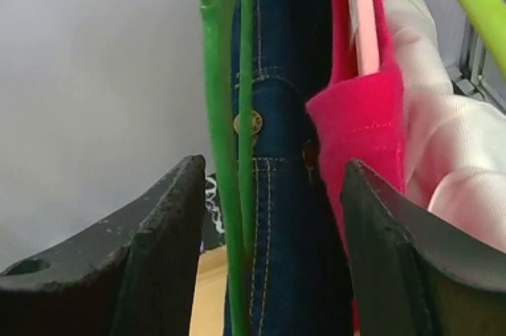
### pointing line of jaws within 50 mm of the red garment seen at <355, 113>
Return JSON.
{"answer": true}

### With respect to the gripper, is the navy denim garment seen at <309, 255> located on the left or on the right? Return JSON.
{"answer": "right"}

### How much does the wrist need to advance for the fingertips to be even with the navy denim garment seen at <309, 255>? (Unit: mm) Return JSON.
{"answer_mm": 24}

